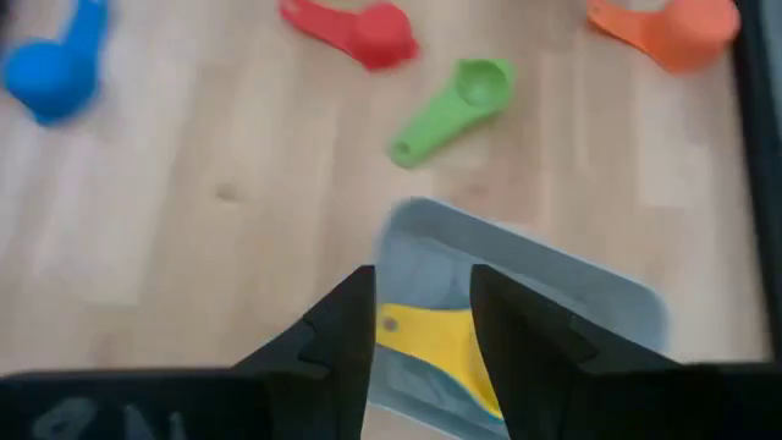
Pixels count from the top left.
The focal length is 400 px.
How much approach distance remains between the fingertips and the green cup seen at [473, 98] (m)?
0.281
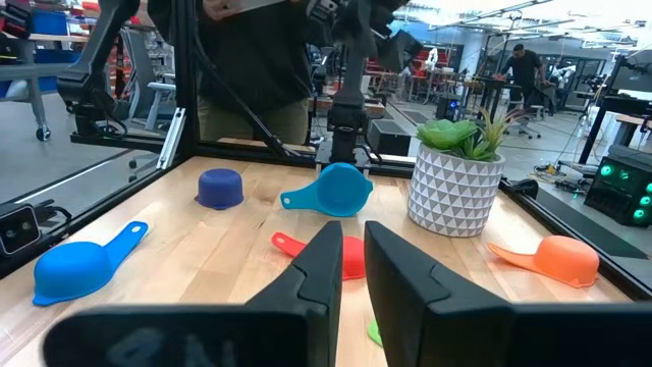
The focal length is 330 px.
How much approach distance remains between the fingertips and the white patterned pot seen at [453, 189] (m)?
0.359
